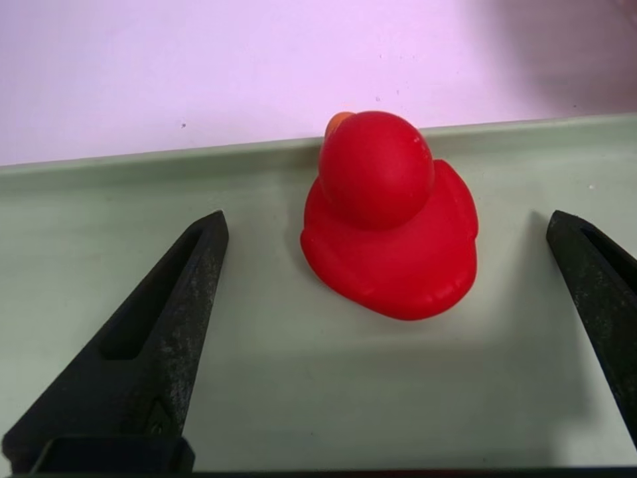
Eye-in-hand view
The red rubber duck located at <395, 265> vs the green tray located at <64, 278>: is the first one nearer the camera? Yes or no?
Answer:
Yes
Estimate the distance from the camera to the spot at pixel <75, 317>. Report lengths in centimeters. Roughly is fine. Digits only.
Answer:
13
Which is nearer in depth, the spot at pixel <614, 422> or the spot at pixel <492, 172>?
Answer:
spot at pixel <614, 422>
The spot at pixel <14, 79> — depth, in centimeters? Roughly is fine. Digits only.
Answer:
17
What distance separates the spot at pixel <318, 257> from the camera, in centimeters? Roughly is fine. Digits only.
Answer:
11
